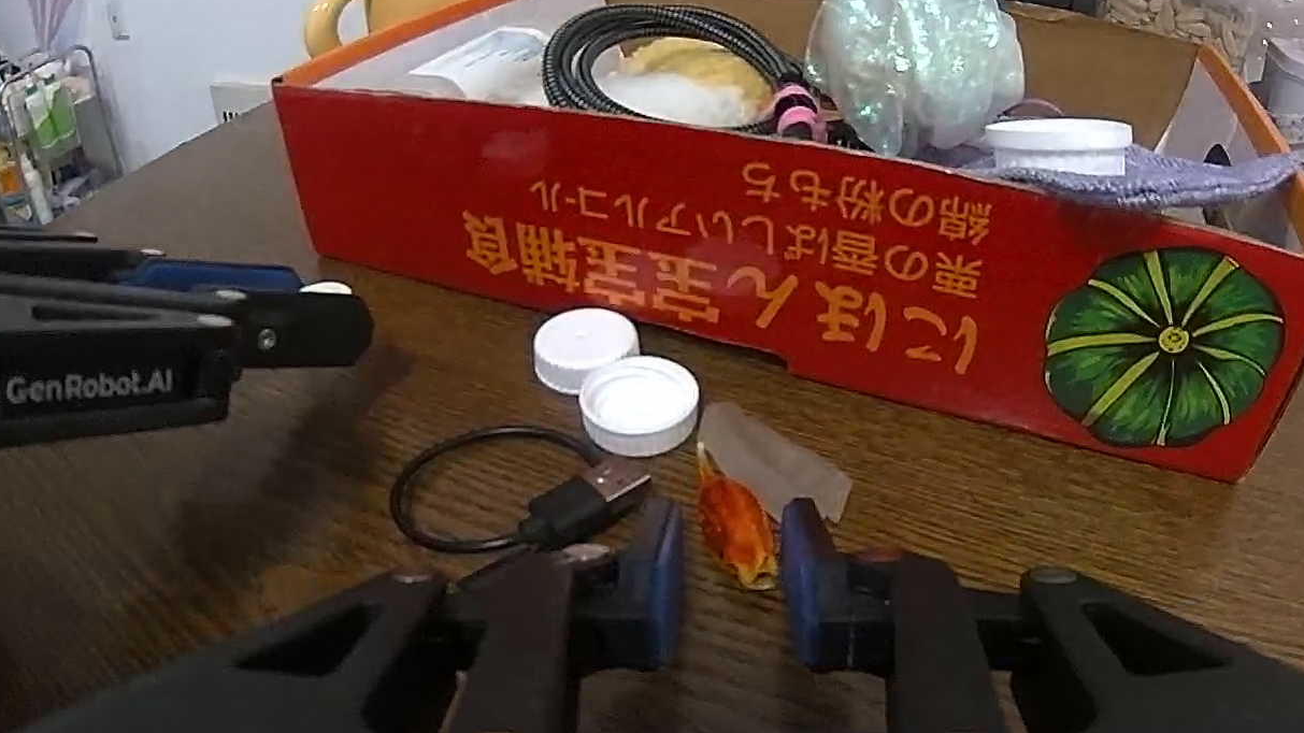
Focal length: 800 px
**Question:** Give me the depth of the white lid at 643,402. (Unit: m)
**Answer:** 0.197 m.

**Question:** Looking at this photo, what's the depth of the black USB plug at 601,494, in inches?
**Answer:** Roughly 6.7 in.

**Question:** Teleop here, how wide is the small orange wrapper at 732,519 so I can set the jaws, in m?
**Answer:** Looks like 0.015 m.

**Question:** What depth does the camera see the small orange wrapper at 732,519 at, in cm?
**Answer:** It's 16.5 cm away.

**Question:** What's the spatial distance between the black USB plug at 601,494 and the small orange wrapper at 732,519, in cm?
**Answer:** I get 2.9 cm.

